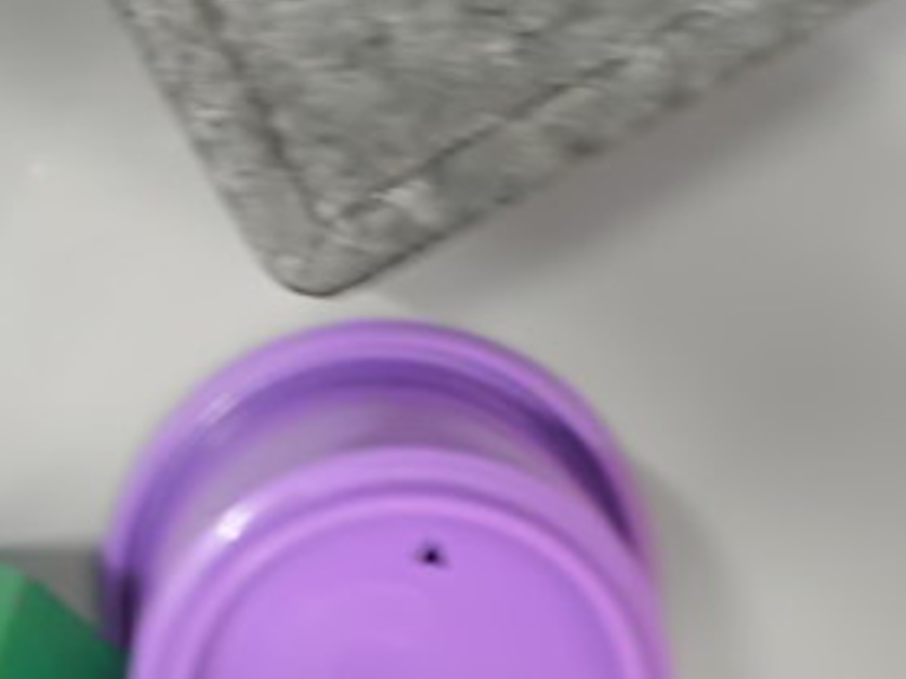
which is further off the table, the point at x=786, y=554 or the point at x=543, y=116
It's the point at x=543, y=116.
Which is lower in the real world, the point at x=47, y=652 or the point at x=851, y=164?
The point at x=851, y=164 is lower.
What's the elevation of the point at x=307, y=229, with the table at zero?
It's 2.5 centimeters up.
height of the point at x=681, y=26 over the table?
It's 2.6 centimeters up.
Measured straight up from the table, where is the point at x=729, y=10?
Its height is 2.5 centimeters.
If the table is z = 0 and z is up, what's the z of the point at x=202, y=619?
It's 3.5 centimeters up.
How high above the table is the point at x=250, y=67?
Its height is 2.4 centimeters.
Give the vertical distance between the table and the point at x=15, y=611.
Its height is 2.0 centimeters.
